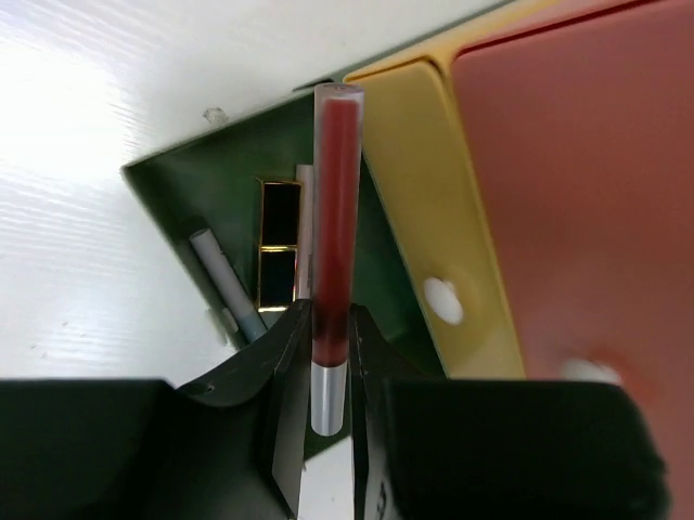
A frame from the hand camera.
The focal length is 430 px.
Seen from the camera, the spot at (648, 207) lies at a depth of 8.0 cm.
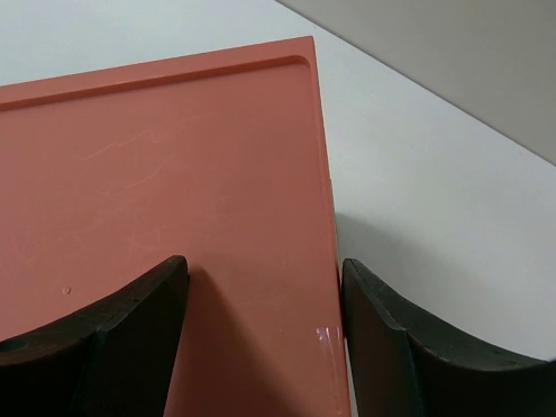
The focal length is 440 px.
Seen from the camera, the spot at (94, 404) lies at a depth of 7.7 cm.
